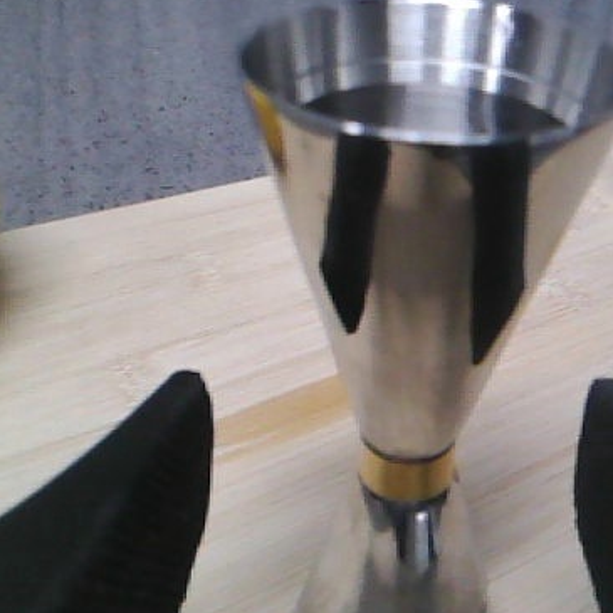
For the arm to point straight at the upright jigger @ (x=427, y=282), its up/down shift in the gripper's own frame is 0.03 meters up.
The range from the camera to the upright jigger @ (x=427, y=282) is 0.09 meters.
